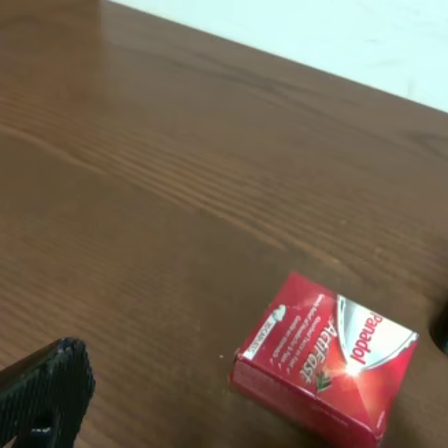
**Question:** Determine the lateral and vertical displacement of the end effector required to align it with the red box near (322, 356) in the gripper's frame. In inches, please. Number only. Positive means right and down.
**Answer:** 0.7, 4.3

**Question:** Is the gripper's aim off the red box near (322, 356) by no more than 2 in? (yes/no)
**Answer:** no

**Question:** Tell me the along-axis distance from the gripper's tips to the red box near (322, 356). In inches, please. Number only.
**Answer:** 4.3

